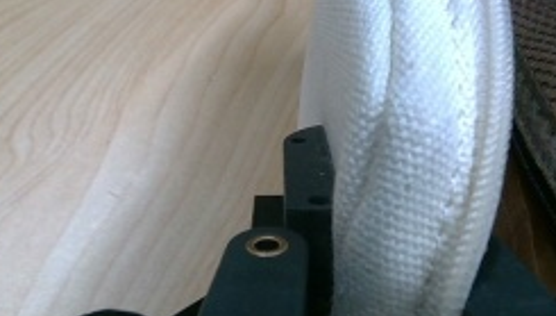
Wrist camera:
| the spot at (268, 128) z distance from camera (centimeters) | 23.6 |
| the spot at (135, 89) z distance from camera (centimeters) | 23.6 |
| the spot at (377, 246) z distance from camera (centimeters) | 7.3 |
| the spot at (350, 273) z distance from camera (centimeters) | 7.7 |
